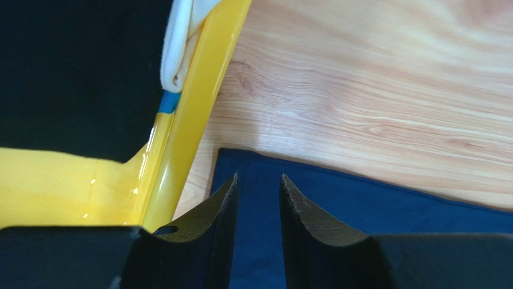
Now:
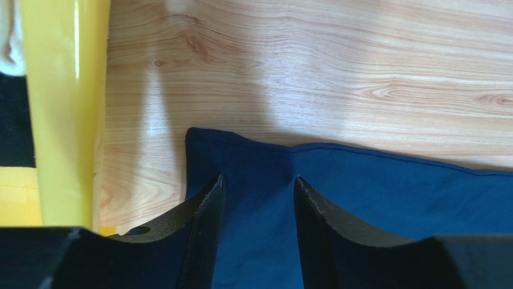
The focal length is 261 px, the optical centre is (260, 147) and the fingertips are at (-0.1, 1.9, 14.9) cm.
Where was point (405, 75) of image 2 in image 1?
[393, 118]
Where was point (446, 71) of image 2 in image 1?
[424, 118]
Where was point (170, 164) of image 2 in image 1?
[207, 171]
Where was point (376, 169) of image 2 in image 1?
[369, 191]
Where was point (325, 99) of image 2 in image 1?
[333, 131]
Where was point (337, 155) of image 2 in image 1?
[336, 179]
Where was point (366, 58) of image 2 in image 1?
[365, 103]
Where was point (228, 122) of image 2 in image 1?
[257, 142]
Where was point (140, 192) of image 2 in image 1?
[180, 193]
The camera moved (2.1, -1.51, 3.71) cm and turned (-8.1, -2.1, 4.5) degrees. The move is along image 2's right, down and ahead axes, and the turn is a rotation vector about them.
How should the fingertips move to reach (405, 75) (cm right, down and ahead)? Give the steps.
Same point in image 1: (393, 118)
Lens distortion: small
Corrected for the turn = (393, 118) rotated by (8.1, 2.1, -4.5) degrees = (405, 67)
Disparity in y = 67 − 75 = -8 px, too small to triangulate
Depth by eye ≈ 14.0 cm
Right of the camera = (x − centre x) × depth ÷ focal length = (405 − 260) × 14.0 ÷ 261 = 7.8 cm
Down from the camera = (y − centre y) × depth ÷ focal length = (75 − 147) × 14.0 ÷ 261 = -3.9 cm
From the fingertips = (right, down, depth) − fingertips = (7.8, -3.9, 14.0) − (-0.1, 1.9, 14.9) = (7.9, -5.8, -0.9) cm
Between the fingers? no
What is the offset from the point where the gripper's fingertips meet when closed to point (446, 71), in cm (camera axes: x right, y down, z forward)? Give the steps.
Same point in image 1: (424, 118)
Lens distortion: small
Corrected for the turn = (424, 118) rotated by (8.1, 2.1, -4.5) degrees = (438, 65)
Disparity in x = 438 − 446 = -8 px, too small to triangulate
Depth by eye ≈ 14.3 cm
Right of the camera ≈ 10.4 cm
Down from the camera ≈ -4.2 cm
From the fingertips = (right, down, depth) − fingertips = (10.4, -4.2, 14.3) − (-0.1, 1.9, 14.9) = (10.5, -6.1, -0.6) cm
Between the fingers? no
